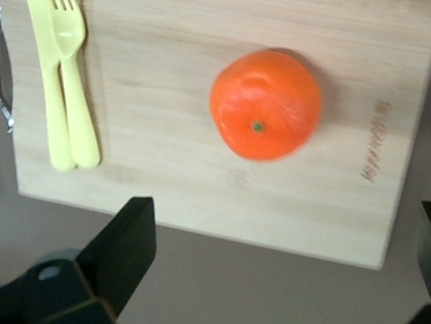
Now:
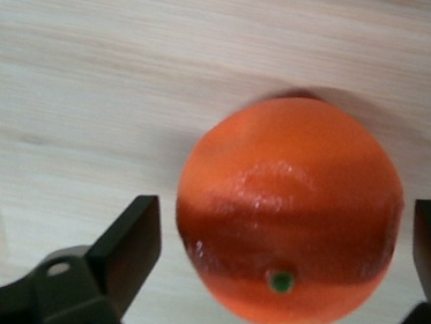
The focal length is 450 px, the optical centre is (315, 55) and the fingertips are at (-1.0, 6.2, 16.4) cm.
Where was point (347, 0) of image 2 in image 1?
[292, 2]
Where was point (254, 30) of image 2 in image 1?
[247, 18]
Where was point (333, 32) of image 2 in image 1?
[286, 18]
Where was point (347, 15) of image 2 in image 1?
[292, 9]
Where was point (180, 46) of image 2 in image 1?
[210, 28]
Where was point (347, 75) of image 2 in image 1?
[294, 41]
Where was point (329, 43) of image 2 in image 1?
[285, 24]
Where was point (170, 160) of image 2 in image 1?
[203, 92]
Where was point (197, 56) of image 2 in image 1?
[218, 33]
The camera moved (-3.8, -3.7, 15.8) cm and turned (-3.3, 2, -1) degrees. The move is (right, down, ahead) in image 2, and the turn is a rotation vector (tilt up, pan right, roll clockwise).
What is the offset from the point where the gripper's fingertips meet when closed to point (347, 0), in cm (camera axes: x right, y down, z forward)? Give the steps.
Same point in image 1: (292, 2)
Lens distortion: small
Without the rotation = (292, 2) rotated by (3.3, -2, 1) degrees = (277, -25)
Shift in x = 277 − 347 = -70 px
Pixels from centre = 277 − 315 = -38 px
Depth = (focal length × move right − pixels from centre × move ahead) ÷ shift = (450 × (-3.8) − (-38) × 15.8) ÷ (-70) = (-1710 − (-600.4)) ÷ (-70) = -1109.6 ÷ (-70) = 15.9 cm
Right of the camera = (x − centre x) × depth ÷ focal length = (347 − 315) × 15.9 ÷ 450 = 1.1 cm
Down from the camera = (y − centre y) × depth ÷ focal length = (0 − 55) × 15.9 ÷ 450 = -1.9 cm
Offset = (right, down, depth) − fingertips = (1.1, -1.9, 15.9) − (-1.0, 6.2, 16.4) = (2.1, -8.1, -0.5) cm
Would the fingertips close on that exact spot? no
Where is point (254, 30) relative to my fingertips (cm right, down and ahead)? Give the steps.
Same point in image 1: (247, 18)
Lens distortion: small
Without the rotation = (247, 18) rotated by (3.3, -2, 1) degrees = (231, -10)
Shift in y = -10 − 30 = -40 px
Pixels from centre = -10 − 55 = -65 px
Depth = (focal length × move down − pixels from centre × move ahead) ÷ shift = (450 × (-3.7) − (-65) × 15.8) ÷ (-40) = (-1665 − (-1027)) ÷ (-40) = -638 ÷ (-40) = 15.9 cm
Right of the camera = (x − centre x) × depth ÷ focal length = (254 − 315) × 15.9 ÷ 450 = -2.2 cm
Down from the camera = (y − centre y) × depth ÷ focal length = (30 − 55) × 15.9 ÷ 450 = -0.9 cm
Offset = (right, down, depth) − fingertips = (-2.2, -0.9, 15.9) − (-1.0, 6.2, 16.4) = (-1.2, -7.1, -0.5) cm
Would the fingertips close on that exact spot? no
